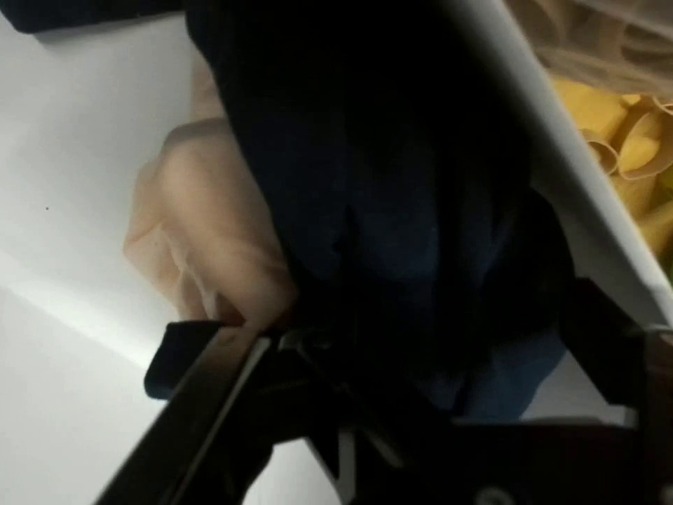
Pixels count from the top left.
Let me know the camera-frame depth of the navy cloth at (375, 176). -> I'd estimate 134 millimetres.
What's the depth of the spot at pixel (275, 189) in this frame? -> Looks like 138 millimetres.
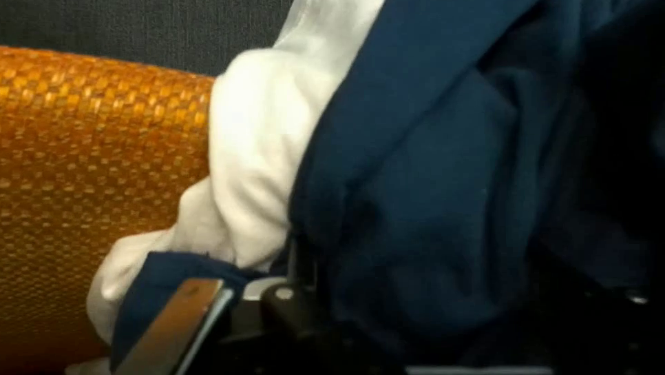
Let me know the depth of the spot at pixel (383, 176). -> I'd estimate 129 millimetres.
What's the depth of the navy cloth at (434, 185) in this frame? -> Looks like 128 millimetres.
